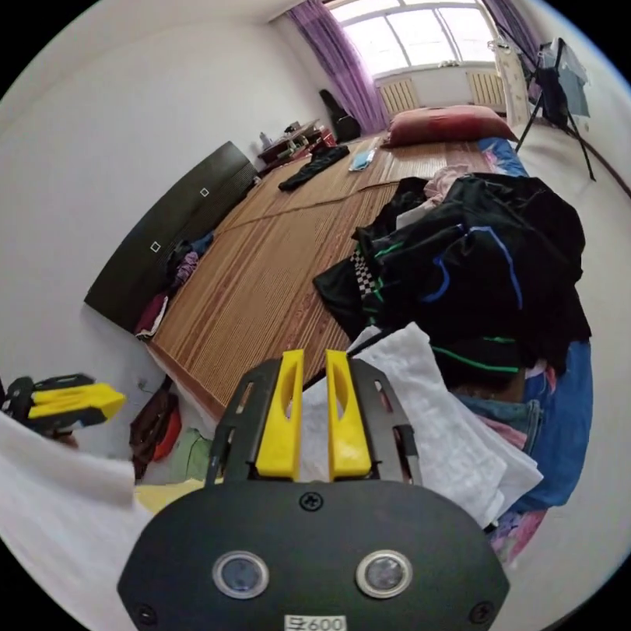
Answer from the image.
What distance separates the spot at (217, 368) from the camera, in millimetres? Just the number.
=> 981
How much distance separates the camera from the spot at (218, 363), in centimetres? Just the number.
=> 99.5
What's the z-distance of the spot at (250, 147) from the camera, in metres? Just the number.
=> 2.622
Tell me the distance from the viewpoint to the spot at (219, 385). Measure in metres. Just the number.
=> 0.911
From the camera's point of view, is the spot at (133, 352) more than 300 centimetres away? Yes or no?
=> No
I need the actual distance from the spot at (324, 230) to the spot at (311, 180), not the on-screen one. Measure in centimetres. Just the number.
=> 85.6
